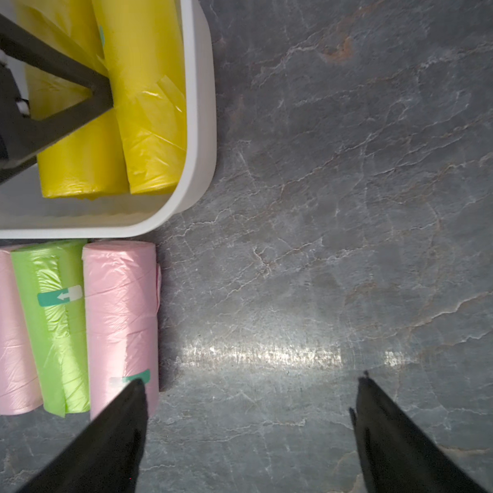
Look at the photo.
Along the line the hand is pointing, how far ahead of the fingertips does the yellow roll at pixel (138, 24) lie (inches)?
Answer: approx. 5.0 in
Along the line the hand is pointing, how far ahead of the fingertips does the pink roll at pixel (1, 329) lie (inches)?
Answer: approx. 4.0 in
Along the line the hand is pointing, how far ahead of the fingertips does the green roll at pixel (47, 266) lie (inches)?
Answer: approx. 4.3 in
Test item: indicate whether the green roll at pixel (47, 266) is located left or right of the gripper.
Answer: left
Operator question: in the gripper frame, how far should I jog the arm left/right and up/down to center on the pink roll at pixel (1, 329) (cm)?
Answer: 19.5 cm to the left, 6.8 cm down
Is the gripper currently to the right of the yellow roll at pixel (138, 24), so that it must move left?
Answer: yes
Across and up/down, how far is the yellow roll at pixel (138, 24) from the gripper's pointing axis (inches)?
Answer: 2.5 in to the left, 4.7 in up
